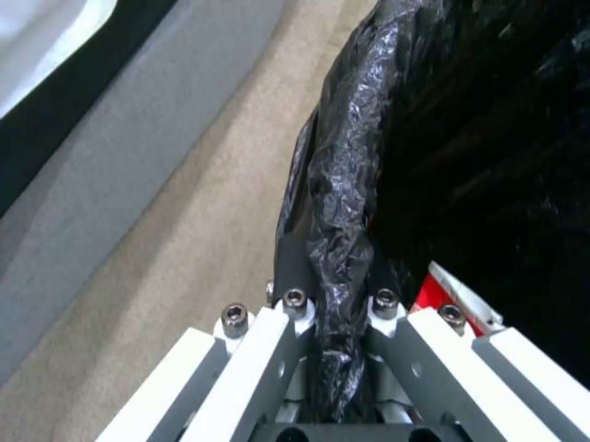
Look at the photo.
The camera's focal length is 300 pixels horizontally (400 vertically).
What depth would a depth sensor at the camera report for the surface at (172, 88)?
460 mm
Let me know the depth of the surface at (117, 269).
476 mm
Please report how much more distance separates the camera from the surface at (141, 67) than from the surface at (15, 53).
174 mm
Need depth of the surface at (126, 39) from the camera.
356 mm
